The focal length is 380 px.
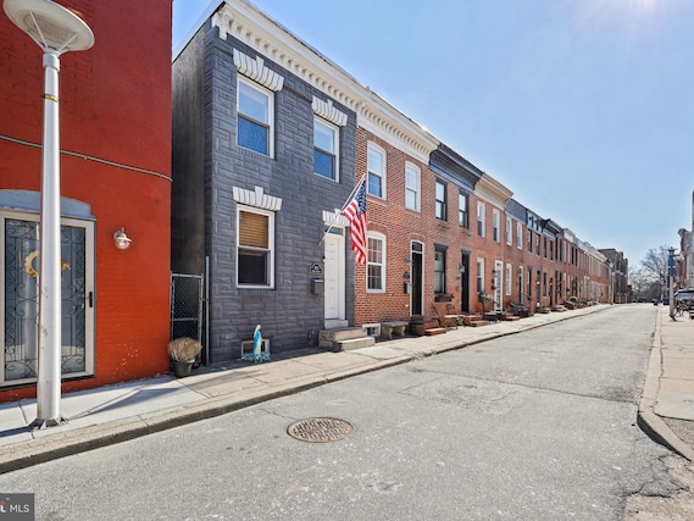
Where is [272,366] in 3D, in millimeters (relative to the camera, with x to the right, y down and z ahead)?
(-1526, 2171, 7818)

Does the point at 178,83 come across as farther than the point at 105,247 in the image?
Yes

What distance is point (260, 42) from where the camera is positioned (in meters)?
8.91

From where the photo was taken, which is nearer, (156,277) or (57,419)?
(57,419)

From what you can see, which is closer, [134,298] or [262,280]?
[134,298]

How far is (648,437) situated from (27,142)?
9.22 meters

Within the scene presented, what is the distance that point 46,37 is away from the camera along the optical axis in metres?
4.53

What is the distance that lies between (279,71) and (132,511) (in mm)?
9227

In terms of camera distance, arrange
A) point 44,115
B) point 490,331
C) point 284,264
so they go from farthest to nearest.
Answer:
1. point 490,331
2. point 284,264
3. point 44,115

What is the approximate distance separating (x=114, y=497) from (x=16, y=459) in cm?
133

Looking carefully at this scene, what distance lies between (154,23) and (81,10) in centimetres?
120

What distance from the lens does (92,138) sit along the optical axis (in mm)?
6157

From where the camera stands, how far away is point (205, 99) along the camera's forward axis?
8.17 meters

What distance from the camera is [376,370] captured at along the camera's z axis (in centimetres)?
828

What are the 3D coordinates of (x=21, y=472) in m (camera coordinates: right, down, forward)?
(-3.16, 2.06, 3.66)

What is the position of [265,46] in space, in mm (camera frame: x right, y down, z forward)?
(-1941, -5068, 9051)

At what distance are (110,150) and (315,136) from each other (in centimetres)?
550

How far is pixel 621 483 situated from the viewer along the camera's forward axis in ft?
11.7

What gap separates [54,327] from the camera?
4455mm

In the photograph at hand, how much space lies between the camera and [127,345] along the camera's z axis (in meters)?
6.42

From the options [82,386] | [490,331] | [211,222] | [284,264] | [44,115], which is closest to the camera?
[44,115]

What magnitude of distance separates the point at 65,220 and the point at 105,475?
403 cm

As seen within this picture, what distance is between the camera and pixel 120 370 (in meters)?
6.32
